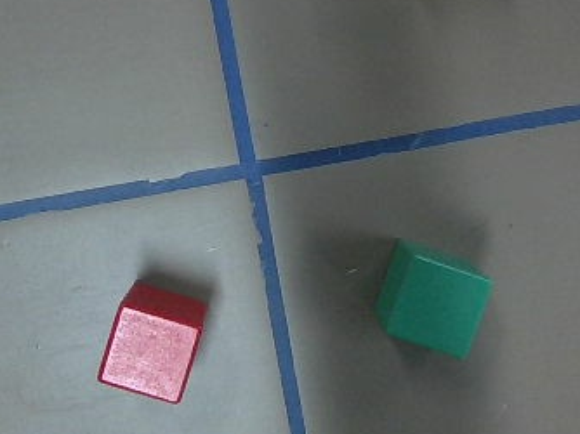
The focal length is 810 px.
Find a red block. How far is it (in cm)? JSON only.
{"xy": [158, 322], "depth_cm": 45.4}
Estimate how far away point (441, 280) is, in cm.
45.2
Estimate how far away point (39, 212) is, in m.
0.492
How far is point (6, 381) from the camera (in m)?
0.506
